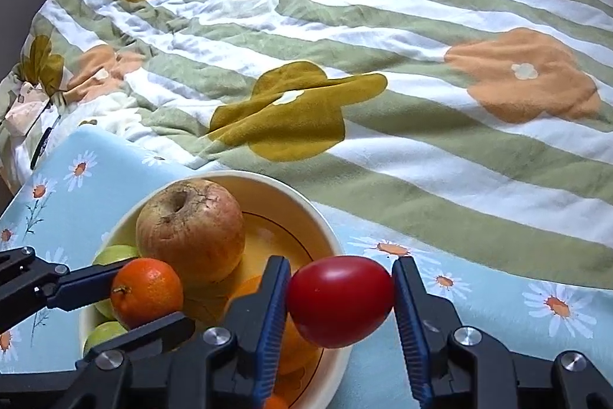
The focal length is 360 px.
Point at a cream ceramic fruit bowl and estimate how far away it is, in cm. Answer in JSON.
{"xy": [260, 196], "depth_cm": 24.8}
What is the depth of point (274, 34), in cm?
74.0
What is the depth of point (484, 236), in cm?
42.0
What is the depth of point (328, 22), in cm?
72.8
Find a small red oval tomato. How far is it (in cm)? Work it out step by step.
Location: (338, 297)
Endpoints: (293, 321), (390, 275)
Span in pixels = √((390 − 293)² + (321 − 275)²) = 107 px
Actual span ≈ 3.4 cm
Depth = focal length × actual span / span in pixels = 360 × 3.4 / 107 = 11.4 cm
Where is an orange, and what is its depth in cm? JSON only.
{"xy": [145, 286], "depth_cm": 14.0}
